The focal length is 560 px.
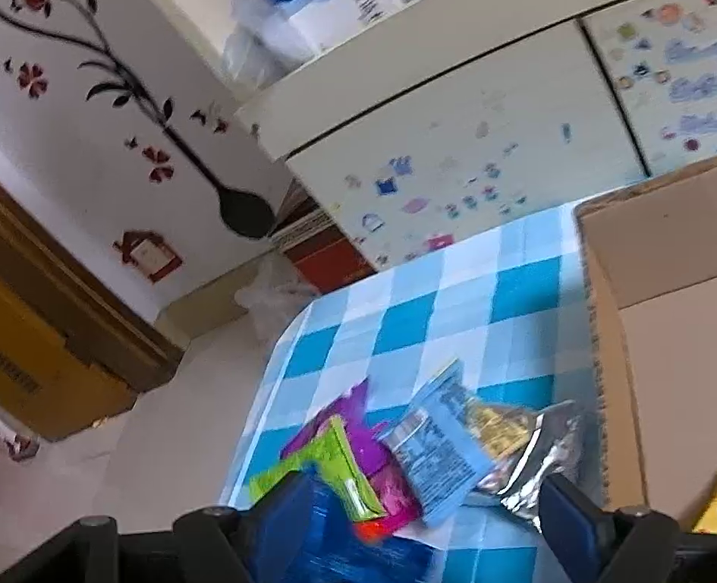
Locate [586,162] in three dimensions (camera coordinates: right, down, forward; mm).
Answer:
(172, -102, 401)

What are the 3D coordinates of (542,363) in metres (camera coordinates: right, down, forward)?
(0.113, 0.044, 0.336)

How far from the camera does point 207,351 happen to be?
1.368 m

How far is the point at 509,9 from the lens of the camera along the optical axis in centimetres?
33.6

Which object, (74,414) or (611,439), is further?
(74,414)

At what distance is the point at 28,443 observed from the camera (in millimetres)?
1901

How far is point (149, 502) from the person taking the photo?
1088 mm

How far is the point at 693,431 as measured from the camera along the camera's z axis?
0.231m

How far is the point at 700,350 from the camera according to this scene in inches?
10.15

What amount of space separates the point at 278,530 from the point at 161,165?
44.50 inches

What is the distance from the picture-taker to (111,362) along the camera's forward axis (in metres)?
1.411

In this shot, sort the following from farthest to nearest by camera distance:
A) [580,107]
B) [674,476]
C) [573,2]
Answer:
1. [580,107]
2. [573,2]
3. [674,476]

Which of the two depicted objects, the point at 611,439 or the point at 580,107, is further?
the point at 580,107

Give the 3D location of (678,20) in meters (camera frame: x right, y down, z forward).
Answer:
(0.205, -0.189, 0.302)

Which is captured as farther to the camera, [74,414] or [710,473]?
[74,414]

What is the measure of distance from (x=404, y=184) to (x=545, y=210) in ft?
0.383

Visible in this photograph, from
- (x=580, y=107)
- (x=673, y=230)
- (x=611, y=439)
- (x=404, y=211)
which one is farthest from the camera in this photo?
(x=404, y=211)

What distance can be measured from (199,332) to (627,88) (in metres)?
1.286

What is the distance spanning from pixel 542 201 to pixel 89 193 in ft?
3.632

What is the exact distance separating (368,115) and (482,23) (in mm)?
114

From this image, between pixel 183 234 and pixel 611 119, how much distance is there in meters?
1.052

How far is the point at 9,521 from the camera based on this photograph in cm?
166.2

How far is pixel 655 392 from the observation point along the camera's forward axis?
0.849 feet
